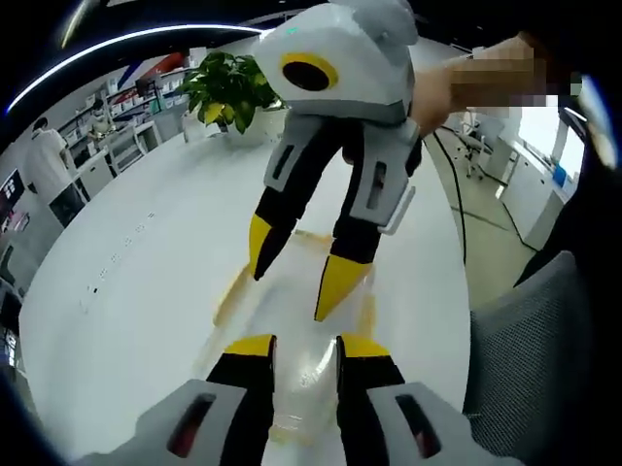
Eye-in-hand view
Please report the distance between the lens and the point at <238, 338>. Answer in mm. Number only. 199
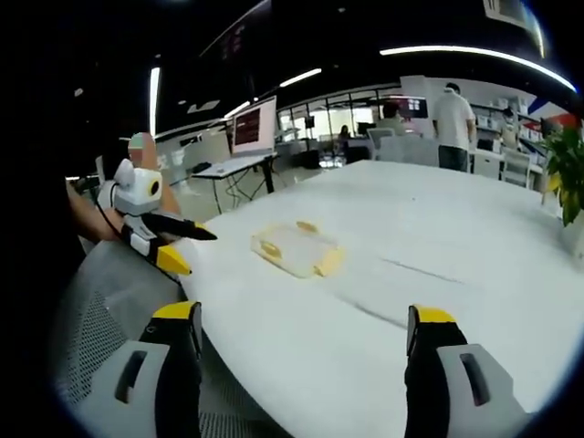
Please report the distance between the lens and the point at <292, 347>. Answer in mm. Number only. 189
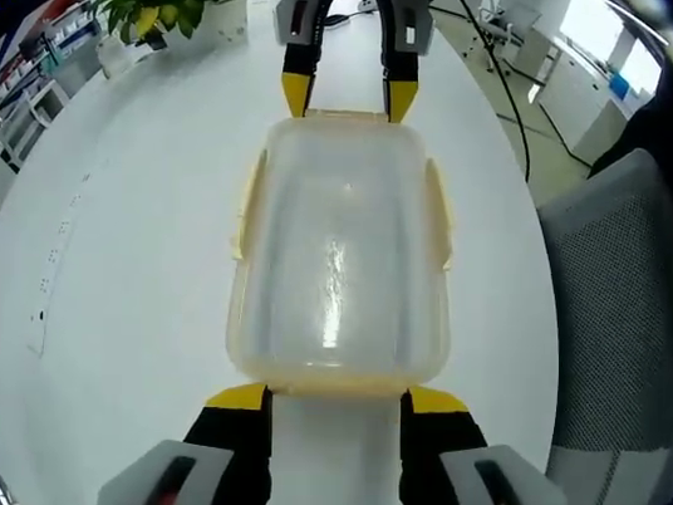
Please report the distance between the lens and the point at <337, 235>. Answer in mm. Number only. 198
